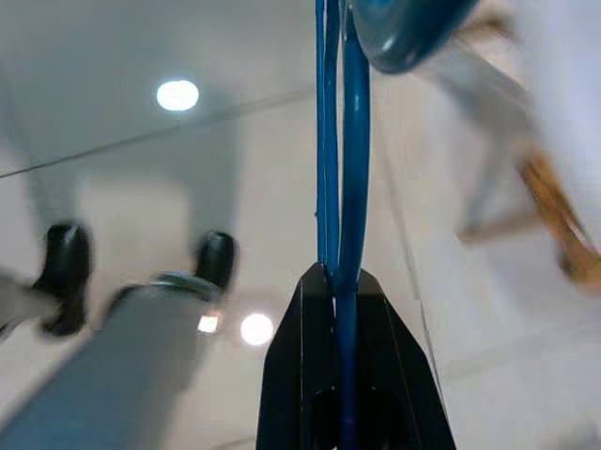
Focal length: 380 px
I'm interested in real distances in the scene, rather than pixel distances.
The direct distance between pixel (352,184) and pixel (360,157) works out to 5 millimeters.
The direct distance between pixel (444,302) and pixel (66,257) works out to 639 millimeters.
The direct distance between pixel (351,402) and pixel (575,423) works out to 1022 millimeters.
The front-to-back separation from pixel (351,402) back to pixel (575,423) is 739 millimeters.
